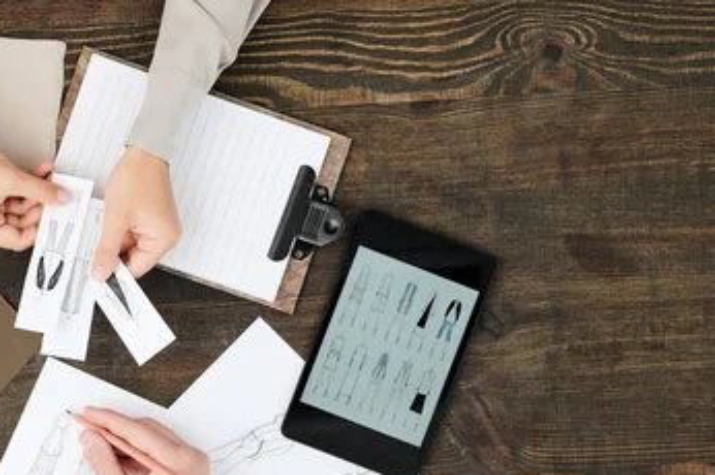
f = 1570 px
A string stretched from the spot at (21, 381) to the digital tablet located at (389, 347) would measure 0.3 meters.
The z-distance from the camera to the spot at (571, 248) is 1.3 meters.
In this image, the depth of the digital tablet is roughly 1.3 meters.
From where the picture was taken, the lined white paper is about 1.3 meters away.
